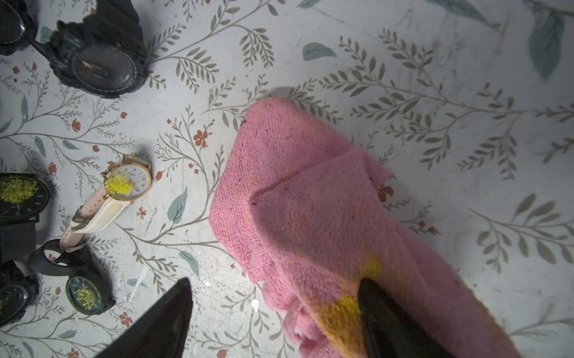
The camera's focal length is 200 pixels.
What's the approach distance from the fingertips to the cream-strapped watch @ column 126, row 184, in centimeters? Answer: ~8.0cm
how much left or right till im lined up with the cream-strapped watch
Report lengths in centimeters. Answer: 12.5cm left
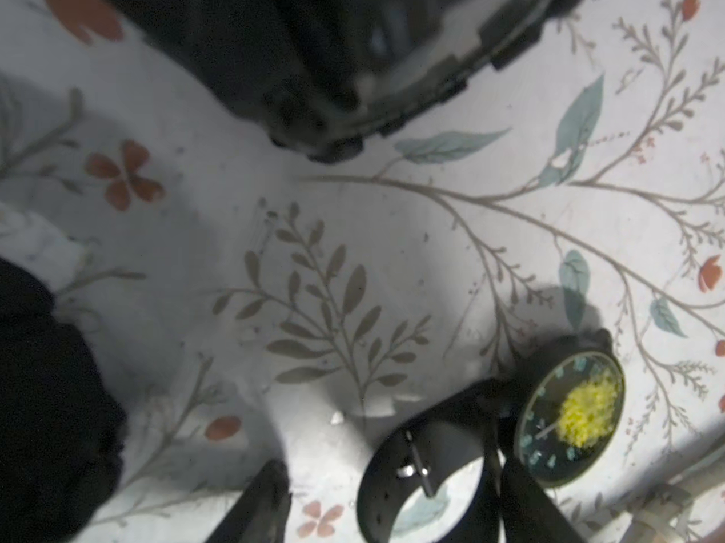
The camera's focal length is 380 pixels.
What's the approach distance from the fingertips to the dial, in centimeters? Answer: ~1.5cm
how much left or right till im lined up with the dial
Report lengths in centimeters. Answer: 5.1cm right
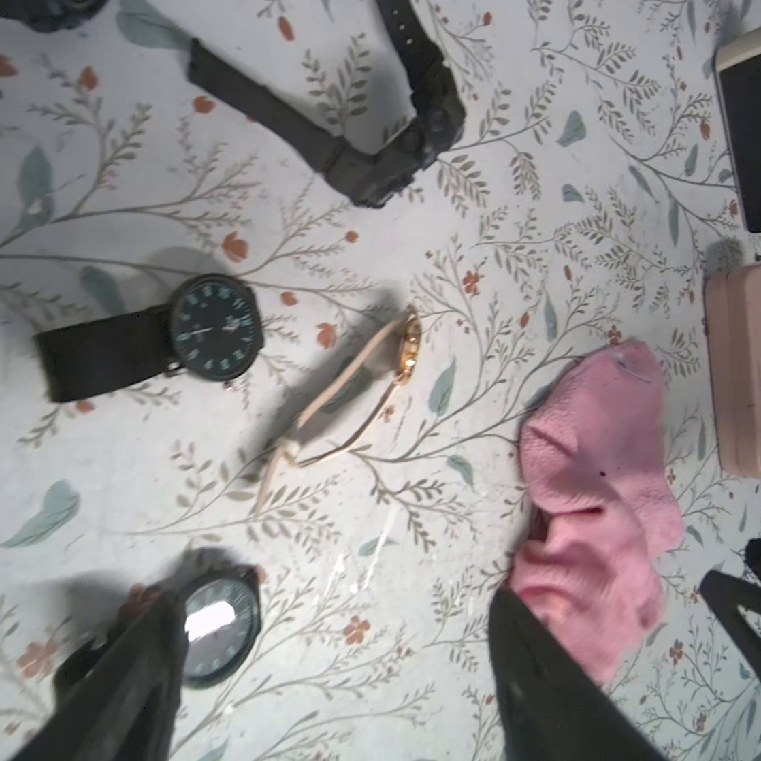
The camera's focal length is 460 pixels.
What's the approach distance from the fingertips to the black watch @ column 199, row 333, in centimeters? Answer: ~9.9cm
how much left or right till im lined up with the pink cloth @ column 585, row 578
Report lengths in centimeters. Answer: 14.8cm right
